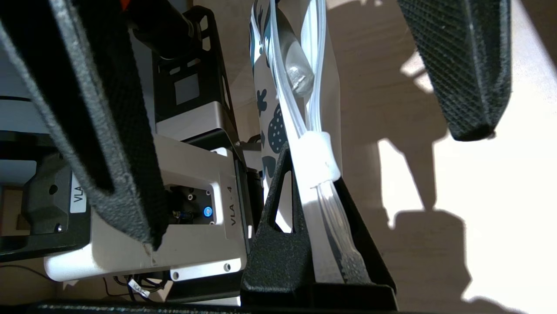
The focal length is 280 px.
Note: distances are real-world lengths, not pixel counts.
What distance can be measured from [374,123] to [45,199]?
0.29 m

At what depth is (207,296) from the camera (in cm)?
42.7

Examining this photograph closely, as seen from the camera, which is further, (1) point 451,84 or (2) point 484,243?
(2) point 484,243

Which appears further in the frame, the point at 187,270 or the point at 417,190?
the point at 187,270

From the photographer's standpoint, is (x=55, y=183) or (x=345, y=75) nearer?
(x=55, y=183)

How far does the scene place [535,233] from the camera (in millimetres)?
209

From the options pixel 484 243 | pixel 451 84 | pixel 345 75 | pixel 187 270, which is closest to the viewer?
pixel 451 84

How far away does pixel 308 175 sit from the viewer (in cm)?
6.7

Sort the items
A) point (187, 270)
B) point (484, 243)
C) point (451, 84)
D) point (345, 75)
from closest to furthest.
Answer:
point (451, 84) < point (484, 243) < point (345, 75) < point (187, 270)

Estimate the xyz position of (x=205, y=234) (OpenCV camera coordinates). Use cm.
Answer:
(-9.6, 10.1, 36.0)

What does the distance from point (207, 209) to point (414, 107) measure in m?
0.36

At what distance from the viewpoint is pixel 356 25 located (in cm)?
31.2

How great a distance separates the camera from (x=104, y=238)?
0.755 feet

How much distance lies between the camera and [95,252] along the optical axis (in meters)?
0.22

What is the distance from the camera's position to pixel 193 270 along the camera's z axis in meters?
0.44

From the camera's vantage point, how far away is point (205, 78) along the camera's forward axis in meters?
0.53

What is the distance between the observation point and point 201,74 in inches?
21.07

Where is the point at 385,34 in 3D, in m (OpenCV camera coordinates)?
(0.111, -0.127, 0.296)

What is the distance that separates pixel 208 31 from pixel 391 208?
0.49m

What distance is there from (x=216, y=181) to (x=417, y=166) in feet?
0.91

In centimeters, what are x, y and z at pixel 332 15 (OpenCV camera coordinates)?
(6.0, -16.2, 32.6)

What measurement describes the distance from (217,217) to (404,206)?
0.26 metres

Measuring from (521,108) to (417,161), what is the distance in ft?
0.29
